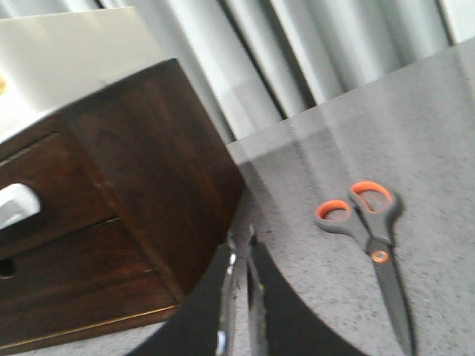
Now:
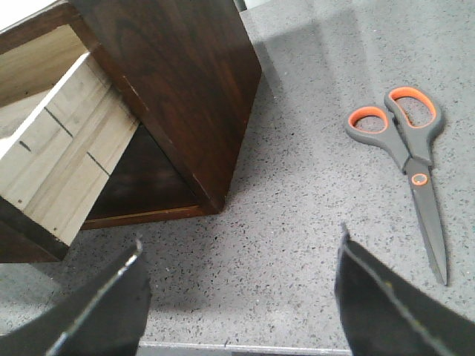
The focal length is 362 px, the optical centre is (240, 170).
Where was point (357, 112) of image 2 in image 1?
[324, 206]
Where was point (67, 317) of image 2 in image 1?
on the gripper
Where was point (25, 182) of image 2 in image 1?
out of view
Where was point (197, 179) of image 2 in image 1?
[170, 272]
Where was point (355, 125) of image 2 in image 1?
[323, 218]
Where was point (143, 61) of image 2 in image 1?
[122, 163]
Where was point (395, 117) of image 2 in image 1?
[356, 206]
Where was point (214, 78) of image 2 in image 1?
[193, 184]
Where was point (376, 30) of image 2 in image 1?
[341, 143]
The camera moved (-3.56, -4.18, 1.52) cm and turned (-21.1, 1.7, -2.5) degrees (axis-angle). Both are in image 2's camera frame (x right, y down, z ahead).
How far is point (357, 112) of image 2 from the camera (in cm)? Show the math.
Match in image 1: (324, 206)
Lens distortion: small
Corrected for the turn = (324, 206) rotated by (21.1, -1.7, 2.5) degrees = (316, 74)
Shift in x = 316 - 357 = -41 px
Pixels from centre = 316 - 240 = 76 px
Depth = (focal length * move right - pixels from centre * move ahead) / shift = (362 * (-3.56) - 76 * 1.52) / (-41) = (-1288.72 - 115.52) / (-41) = -1404.24 / (-41) = 34.2 cm
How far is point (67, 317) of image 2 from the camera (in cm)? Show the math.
Match in image 1: it moves with the camera, so can't triangulate
Estimated depth ~ 6.8 cm
